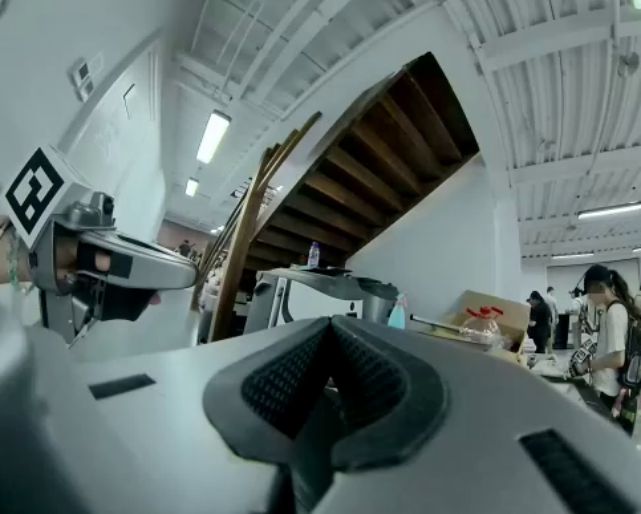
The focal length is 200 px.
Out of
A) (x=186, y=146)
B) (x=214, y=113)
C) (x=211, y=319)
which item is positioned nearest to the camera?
(x=214, y=113)

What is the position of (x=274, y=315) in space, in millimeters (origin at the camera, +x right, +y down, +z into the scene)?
(-276, 351, 1193)

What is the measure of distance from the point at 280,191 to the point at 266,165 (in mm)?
596

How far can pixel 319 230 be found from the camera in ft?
7.231

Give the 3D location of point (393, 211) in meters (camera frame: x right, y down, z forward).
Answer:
(0.830, -0.500, 2.141)

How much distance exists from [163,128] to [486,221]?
3916 millimetres

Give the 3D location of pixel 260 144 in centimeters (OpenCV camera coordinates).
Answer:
(-76.7, -137.7, 220.3)

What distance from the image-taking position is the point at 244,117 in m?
1.863

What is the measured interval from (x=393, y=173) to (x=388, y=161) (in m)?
0.184

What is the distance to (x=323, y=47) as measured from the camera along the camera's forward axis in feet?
3.302

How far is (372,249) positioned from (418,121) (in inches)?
56.98

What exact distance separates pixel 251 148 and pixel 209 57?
1375 millimetres

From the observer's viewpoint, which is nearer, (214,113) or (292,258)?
(214,113)

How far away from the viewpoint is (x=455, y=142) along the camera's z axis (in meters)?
1.567

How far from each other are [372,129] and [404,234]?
3.825 feet

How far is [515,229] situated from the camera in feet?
5.781

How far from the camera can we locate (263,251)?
2.240 meters

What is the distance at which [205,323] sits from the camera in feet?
6.957

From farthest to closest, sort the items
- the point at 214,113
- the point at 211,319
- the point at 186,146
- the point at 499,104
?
the point at 186,146
the point at 211,319
the point at 214,113
the point at 499,104

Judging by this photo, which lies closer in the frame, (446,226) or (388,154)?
(388,154)

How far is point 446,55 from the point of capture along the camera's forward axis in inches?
27.20

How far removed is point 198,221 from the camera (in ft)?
16.229

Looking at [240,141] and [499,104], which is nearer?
[499,104]
